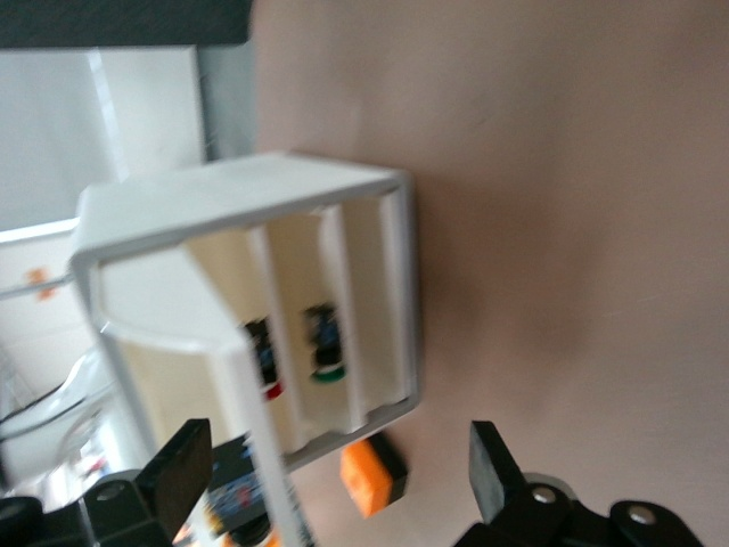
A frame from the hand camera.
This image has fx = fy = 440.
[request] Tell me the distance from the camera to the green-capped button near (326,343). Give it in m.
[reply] About 0.451 m from the camera.
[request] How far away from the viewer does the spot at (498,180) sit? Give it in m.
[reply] I'd estimate 0.338 m.
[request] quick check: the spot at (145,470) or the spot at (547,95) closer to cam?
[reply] The spot at (145,470) is closer to the camera.
